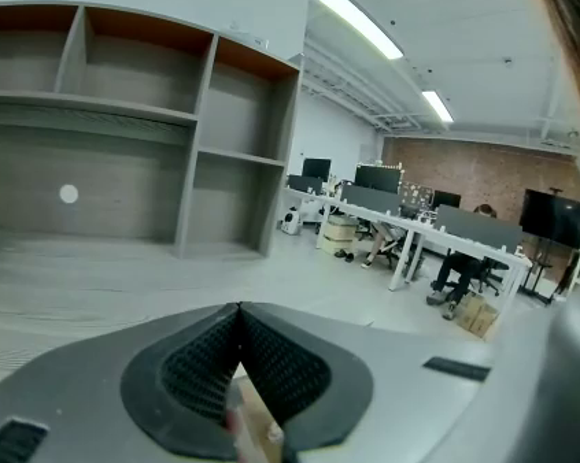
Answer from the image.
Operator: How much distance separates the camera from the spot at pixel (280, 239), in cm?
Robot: around 316 centimeters
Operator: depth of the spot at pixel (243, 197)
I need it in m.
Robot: around 0.64 meters
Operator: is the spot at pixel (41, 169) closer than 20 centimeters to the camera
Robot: no
